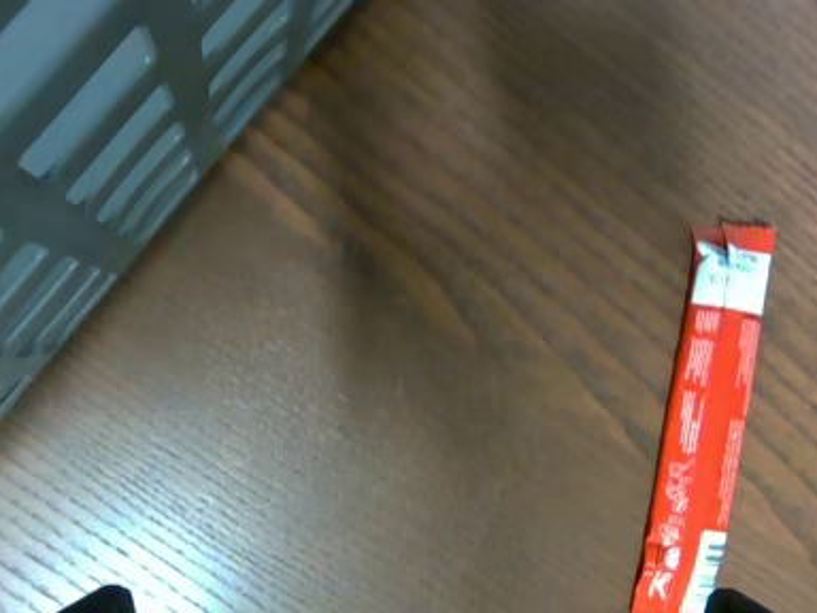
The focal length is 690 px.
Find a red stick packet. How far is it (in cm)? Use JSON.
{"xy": [735, 245], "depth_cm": 26.3}
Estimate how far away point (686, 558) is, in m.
0.257
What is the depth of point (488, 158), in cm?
25.6
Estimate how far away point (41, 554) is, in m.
0.235
